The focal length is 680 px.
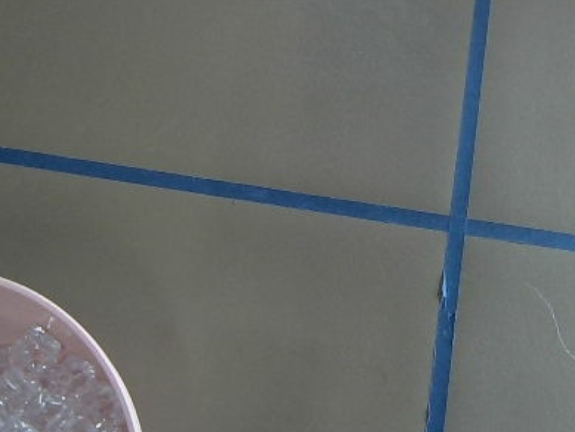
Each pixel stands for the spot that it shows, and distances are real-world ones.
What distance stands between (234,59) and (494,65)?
0.167m

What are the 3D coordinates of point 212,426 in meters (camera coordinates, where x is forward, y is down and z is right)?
(0.387, 0.117, -0.042)

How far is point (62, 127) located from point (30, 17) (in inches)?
3.26

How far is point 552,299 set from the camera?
15.56 inches

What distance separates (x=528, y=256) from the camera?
15.80 inches

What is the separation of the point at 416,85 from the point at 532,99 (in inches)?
2.90

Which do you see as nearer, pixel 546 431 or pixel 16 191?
pixel 546 431

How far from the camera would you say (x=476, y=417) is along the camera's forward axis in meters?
0.382

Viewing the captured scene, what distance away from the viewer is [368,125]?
0.425 meters

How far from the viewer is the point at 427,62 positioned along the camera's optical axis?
0.432 metres

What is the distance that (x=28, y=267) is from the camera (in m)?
0.412

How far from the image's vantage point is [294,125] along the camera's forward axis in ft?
1.399

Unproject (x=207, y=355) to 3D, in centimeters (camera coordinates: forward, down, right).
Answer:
(39.6, 8.0, -4.6)

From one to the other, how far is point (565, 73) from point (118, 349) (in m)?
0.322

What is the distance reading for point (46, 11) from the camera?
1.480ft

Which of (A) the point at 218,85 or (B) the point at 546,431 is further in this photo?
(A) the point at 218,85

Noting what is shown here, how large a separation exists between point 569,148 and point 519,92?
4.7 cm

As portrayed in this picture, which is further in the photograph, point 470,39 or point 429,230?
point 470,39

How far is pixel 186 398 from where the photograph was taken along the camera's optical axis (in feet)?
1.282

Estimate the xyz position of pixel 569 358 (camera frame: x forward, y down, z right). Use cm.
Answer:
(38.7, 8.1, 16.1)

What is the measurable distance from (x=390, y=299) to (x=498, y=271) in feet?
0.216
